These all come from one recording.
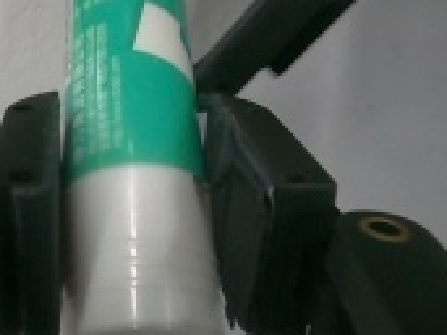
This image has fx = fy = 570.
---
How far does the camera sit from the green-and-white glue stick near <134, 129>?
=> 0.084 metres.
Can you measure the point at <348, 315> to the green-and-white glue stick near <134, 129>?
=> 0.038 metres.
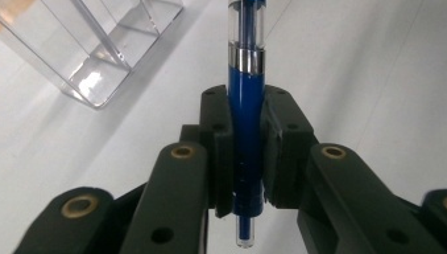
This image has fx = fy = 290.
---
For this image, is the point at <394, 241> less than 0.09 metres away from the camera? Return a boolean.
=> True
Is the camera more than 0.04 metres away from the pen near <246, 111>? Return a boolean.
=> True
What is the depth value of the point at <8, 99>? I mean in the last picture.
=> 0.265 metres.
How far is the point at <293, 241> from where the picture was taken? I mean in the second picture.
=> 0.148 metres.
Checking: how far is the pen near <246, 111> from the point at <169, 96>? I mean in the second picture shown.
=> 0.142 metres.
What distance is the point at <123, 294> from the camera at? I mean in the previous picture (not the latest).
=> 0.074 metres.
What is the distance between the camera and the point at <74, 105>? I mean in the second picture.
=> 0.240 metres.
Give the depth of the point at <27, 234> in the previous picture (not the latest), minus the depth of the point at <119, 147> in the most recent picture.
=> -0.136 metres.
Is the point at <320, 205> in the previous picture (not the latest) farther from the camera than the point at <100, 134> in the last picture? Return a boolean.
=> False
